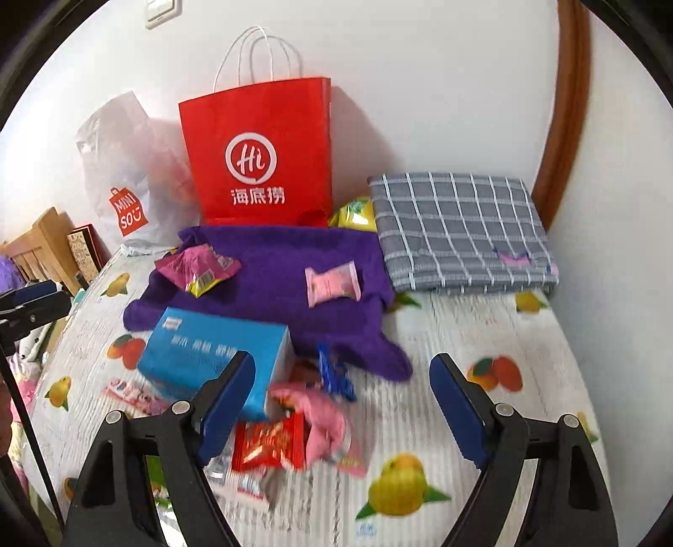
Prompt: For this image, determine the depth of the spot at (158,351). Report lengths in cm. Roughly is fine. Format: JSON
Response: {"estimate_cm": 21}

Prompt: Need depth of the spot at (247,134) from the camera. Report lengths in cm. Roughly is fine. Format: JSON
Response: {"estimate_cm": 31}

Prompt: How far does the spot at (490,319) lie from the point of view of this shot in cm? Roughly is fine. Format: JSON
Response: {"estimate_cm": 32}

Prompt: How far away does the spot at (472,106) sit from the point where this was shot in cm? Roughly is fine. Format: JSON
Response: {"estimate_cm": 35}

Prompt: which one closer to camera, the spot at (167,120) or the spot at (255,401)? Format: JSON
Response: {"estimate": "spot at (255,401)"}

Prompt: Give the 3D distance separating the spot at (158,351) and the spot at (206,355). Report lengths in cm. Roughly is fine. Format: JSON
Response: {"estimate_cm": 6}

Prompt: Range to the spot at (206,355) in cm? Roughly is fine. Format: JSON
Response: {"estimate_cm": 21}

